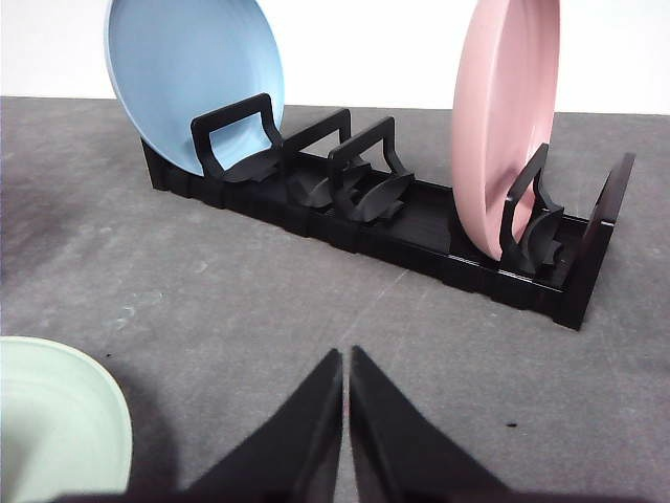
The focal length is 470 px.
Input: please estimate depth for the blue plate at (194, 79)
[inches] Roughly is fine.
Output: 18
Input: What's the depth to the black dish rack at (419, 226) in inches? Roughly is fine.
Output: 16
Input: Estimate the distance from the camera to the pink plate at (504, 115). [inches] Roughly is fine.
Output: 14
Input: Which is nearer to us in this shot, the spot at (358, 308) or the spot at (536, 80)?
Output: spot at (358, 308)
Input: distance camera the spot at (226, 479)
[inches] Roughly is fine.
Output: 3
